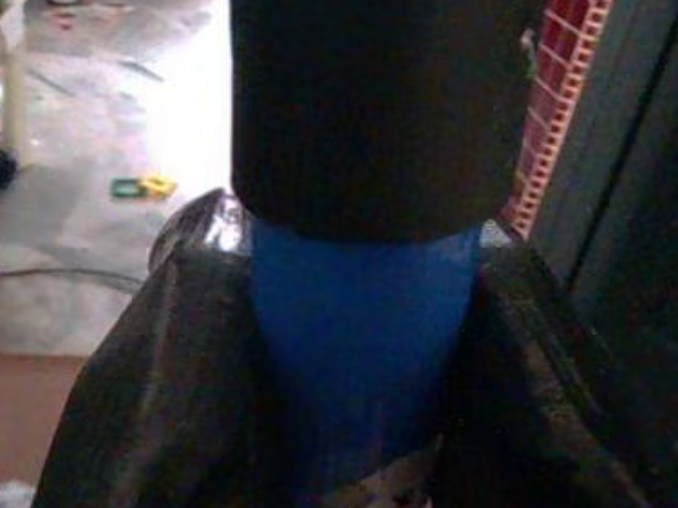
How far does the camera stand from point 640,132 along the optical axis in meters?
1.043

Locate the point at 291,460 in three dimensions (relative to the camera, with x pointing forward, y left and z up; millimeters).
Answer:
(75, 5, -20)

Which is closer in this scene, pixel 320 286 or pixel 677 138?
pixel 320 286

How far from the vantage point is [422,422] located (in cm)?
7.4

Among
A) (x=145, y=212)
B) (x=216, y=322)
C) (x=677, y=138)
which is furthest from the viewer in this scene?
(x=145, y=212)

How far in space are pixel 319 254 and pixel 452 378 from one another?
0.80 inches

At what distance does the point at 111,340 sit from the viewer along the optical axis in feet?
0.232

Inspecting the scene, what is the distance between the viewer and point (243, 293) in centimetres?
6.7

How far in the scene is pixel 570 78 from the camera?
1012mm

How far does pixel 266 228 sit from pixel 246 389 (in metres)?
0.014

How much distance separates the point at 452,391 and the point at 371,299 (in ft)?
0.054

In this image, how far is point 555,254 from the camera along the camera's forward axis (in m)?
1.160

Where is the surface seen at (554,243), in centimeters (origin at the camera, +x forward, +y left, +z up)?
(114.8, -32.1, 1.9)

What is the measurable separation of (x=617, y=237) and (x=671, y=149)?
153mm

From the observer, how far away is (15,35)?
131.1cm

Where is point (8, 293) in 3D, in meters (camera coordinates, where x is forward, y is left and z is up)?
(1.189, 0.553, -0.068)

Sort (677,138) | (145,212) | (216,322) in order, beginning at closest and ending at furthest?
(216,322)
(677,138)
(145,212)

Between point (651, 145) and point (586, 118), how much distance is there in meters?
0.093

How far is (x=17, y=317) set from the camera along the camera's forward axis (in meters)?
1.149

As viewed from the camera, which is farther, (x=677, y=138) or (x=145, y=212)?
(x=145, y=212)

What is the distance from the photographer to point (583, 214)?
111.9 cm
